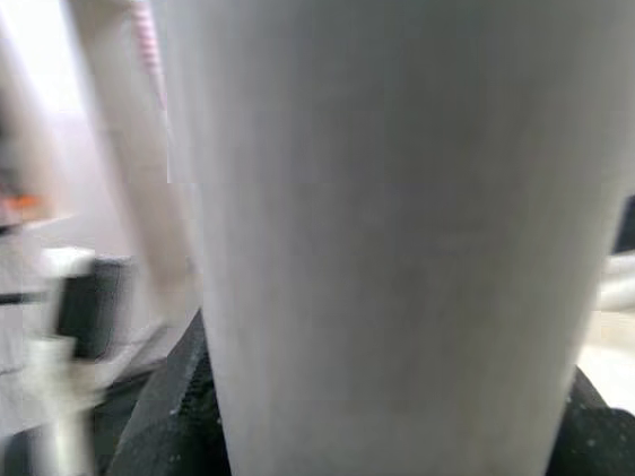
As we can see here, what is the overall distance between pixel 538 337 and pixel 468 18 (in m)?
0.038

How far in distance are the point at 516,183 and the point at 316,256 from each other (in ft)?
0.073

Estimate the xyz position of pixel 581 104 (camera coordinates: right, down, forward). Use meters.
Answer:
(0.026, -0.013, 0.046)

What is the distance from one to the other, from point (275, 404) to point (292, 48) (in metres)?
0.044

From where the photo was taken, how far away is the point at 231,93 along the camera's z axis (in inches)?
1.86

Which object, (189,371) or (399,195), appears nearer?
(399,195)

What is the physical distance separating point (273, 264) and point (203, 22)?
2.7cm

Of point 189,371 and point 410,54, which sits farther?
point 189,371

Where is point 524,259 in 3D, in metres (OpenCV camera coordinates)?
(0.023, 0.002, 0.051)

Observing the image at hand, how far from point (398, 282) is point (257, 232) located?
0.017m

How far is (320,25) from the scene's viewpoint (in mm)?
43

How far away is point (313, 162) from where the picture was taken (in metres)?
0.047

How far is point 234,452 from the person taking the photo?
63 millimetres

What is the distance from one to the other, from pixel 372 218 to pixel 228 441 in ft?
0.126

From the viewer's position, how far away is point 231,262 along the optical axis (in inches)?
2.21

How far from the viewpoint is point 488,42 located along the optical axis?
0.139ft

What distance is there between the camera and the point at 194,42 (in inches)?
1.88

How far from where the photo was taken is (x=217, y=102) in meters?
0.049

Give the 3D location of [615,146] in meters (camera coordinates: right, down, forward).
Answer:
(0.032, -0.010, 0.049)

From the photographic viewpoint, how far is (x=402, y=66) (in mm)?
43
